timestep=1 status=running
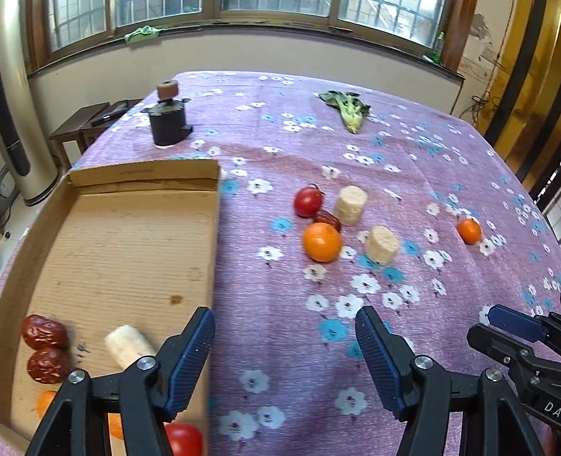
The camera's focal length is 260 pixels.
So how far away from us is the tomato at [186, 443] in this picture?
10.5 cm
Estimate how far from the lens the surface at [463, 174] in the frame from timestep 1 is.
39.9 cm
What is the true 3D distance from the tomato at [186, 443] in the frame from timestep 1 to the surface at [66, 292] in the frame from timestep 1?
17.3 cm
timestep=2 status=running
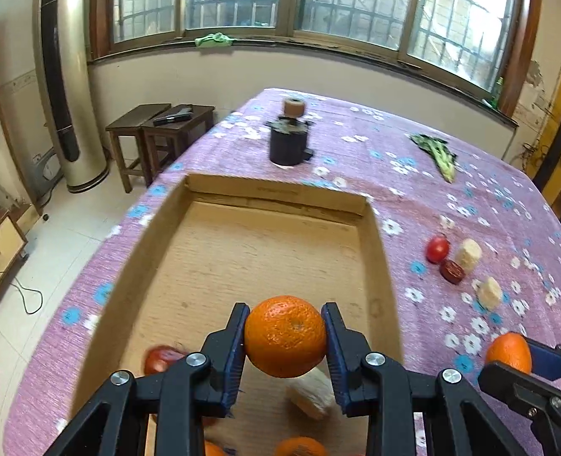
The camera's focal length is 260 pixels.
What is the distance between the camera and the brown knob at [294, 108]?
33.5 cm
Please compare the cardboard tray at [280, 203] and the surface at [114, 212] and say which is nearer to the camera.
the cardboard tray at [280, 203]
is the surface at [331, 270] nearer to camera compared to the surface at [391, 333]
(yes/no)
no
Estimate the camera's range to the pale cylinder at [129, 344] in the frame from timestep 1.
14.0 cm
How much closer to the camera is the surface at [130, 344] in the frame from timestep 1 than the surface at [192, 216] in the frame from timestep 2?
13.2 cm
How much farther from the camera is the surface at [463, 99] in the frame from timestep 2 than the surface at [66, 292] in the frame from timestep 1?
82.7 cm
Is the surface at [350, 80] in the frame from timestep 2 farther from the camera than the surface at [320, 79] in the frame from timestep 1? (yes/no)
yes
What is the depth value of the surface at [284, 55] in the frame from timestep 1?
109.2 cm
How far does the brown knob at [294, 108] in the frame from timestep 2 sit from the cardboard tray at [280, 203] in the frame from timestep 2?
14.9 cm
